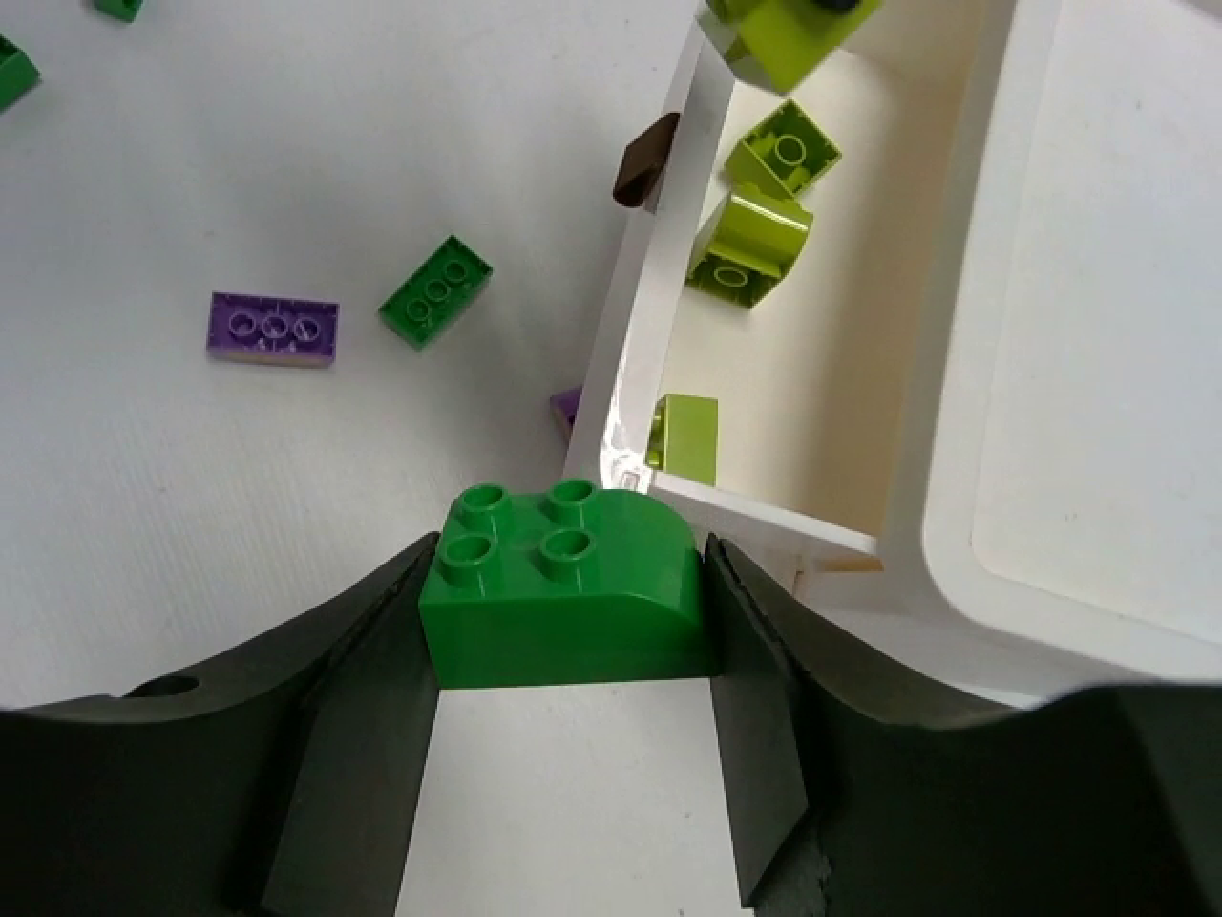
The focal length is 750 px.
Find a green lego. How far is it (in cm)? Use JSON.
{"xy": [566, 583], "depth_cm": 11.6}
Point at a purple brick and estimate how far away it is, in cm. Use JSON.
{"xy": [252, 329], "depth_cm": 39.0}
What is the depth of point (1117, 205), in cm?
25.6
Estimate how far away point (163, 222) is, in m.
0.407
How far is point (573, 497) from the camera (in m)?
0.139
